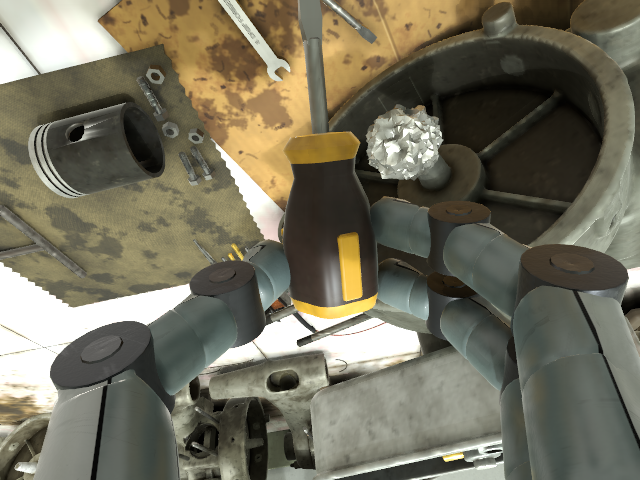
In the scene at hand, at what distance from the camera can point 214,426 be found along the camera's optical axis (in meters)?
0.789

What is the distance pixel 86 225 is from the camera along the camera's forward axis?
385mm

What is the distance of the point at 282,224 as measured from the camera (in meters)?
0.380

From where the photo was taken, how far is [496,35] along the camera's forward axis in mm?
234

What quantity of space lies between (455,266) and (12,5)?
305 millimetres

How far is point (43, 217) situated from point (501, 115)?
1.373ft

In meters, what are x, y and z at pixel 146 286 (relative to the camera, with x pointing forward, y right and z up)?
(0.481, -0.223, -0.060)

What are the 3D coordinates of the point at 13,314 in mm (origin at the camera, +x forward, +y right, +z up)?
(500, -410, -100)

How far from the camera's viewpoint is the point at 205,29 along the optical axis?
25.3cm

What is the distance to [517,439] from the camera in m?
0.069

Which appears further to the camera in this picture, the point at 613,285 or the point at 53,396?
the point at 53,396

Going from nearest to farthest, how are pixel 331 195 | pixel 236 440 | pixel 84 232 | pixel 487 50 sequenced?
pixel 331 195
pixel 487 50
pixel 84 232
pixel 236 440

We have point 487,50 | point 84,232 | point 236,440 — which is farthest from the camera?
point 236,440

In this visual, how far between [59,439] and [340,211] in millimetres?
80

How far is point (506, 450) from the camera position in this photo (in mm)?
71

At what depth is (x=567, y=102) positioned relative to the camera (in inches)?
9.10

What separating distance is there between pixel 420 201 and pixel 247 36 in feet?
0.531

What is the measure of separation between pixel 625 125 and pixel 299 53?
203 mm

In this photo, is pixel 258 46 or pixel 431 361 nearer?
pixel 431 361

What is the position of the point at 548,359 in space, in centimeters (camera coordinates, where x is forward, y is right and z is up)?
(5.5, 3.4, -1.8)

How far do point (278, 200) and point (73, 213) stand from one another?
7.97 inches

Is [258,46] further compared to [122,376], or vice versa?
[258,46]

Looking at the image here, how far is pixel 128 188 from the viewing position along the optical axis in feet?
1.159
